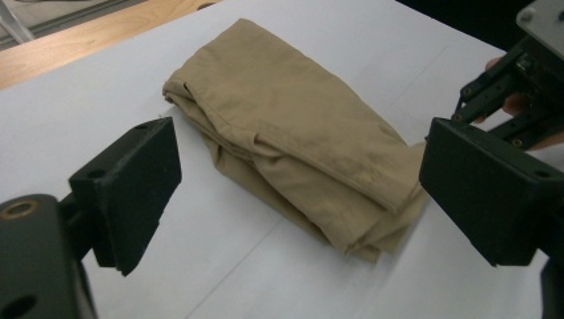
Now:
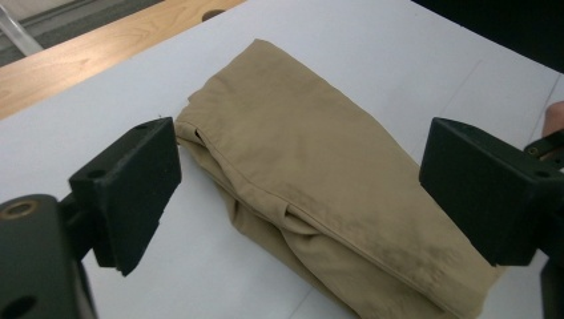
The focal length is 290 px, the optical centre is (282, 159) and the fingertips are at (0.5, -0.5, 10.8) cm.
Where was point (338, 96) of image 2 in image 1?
[310, 63]
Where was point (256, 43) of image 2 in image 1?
[239, 21]
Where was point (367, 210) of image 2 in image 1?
[321, 132]
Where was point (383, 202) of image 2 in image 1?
[337, 129]
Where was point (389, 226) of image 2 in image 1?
[337, 141]
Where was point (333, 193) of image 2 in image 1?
[296, 125]
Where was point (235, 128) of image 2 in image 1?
[219, 85]
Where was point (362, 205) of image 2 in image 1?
[319, 131]
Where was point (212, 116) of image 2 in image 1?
[199, 75]
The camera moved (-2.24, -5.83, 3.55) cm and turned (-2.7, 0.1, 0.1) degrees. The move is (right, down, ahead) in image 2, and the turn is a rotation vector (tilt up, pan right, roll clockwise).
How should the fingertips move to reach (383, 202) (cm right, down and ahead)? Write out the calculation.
Same point in image 1: (337, 129)
Lens distortion: small
Corrected for the turn = (337, 129) rotated by (2.7, -0.1, -0.1) degrees = (337, 115)
Parallax in y = 115 - 202 = -87 px
Pixels from centre = 115 - 159 = -44 px
Depth = (focal length · move down - pixels from centre · move ahead) / parallax = (290 · (-5.83) - (-44) · 3.55) / (-87) = (-1690.7 - (-156.2)) / (-87) = -1534.5 / (-87) = 17.6 cm
Right of the camera = (x - centre x) · depth / focal length = (383 - 282) · 17.6 / 290 = 6.1 cm
Down from the camera = (y - centre y) · depth / focal length = (202 - 159) · 17.6 / 290 = 2.6 cm
From the fingertips = (right, down, depth) - fingertips = (6.1, 2.6, 17.6) - (0.5, -0.5, 10.8) = (5.6, 3.1, 6.8) cm
Would the fingertips close on that exact spot? no
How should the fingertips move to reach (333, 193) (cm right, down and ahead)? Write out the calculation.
Same point in image 1: (296, 125)
Lens distortion: small
Corrected for the turn = (296, 125) rotated by (2.7, -0.1, -0.1) degrees = (296, 111)
Parallax in y = 111 - 193 = -82 px
Pixels from centre = 111 - 159 = -48 px
Depth = (focal length · move down - pixels from centre · move ahead) / parallax = (290 · (-5.83) - (-48) · 3.55) / (-82) = (-1690.7 - (-170.4)) / (-82) = -1520.3 / (-82) = 18.5 cm
Right of the camera = (x - centre x) · depth / focal length = (333 - 282) · 18.5 / 290 = 3.3 cm
Down from the camera = (y - centre y) · depth / focal length = (193 - 159) · 18.5 / 290 = 2.2 cm
From the fingertips = (right, down, depth) - fingertips = (3.3, 2.2, 18.5) - (0.5, -0.5, 10.8) = (2.8, 2.7, 7.7) cm
Would the fingertips close on that exact spot? no
